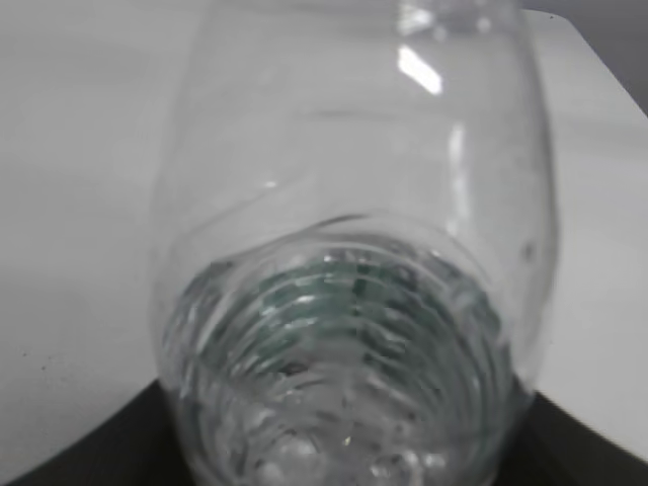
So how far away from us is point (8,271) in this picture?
About 17.7 cm.
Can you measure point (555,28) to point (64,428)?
About 41.0 cm.
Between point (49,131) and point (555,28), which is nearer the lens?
Point (49,131).
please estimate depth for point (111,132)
About 24.1 cm.
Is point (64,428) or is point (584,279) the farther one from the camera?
Point (584,279).
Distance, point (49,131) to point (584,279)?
About 24.5 cm.
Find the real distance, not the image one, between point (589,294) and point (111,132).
About 22.2 cm.
